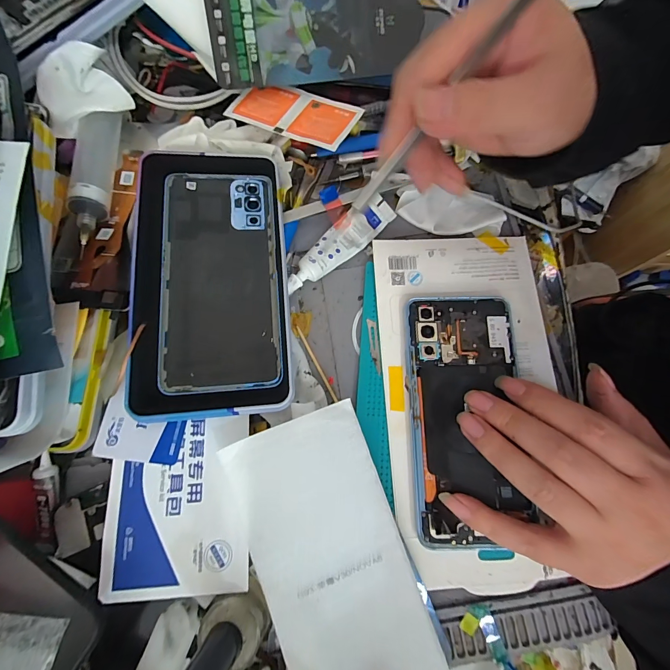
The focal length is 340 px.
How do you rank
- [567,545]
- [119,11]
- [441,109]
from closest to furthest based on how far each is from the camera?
1. [441,109]
2. [567,545]
3. [119,11]

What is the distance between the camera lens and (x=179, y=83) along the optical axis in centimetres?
30.3

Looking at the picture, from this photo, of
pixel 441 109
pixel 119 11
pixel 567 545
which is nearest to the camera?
pixel 441 109

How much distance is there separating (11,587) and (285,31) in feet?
1.279

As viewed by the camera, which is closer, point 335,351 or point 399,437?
point 399,437

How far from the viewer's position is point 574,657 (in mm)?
208

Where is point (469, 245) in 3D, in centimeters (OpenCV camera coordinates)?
(10.3, -6.9, 26.0)

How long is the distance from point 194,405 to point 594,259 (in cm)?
98.0

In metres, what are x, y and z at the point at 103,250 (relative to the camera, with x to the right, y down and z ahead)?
(-0.164, -0.060, 0.239)

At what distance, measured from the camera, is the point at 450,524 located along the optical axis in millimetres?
206

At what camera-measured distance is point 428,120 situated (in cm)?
15.6

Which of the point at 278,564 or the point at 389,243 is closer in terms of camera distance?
the point at 278,564

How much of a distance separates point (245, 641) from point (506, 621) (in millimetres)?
155

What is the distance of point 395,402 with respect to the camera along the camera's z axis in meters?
0.233

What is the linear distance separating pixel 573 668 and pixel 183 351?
0.308 metres

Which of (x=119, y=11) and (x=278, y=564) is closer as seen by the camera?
(x=278, y=564)

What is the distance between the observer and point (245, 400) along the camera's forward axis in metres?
0.207

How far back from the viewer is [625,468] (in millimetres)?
175

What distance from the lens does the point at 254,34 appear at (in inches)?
10.02

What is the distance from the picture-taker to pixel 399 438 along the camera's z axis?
8.84 inches

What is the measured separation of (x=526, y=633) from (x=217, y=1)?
0.473 metres

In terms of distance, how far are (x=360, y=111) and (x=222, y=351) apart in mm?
207

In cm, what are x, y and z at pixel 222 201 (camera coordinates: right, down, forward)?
(-8.2, -9.7, 24.7)
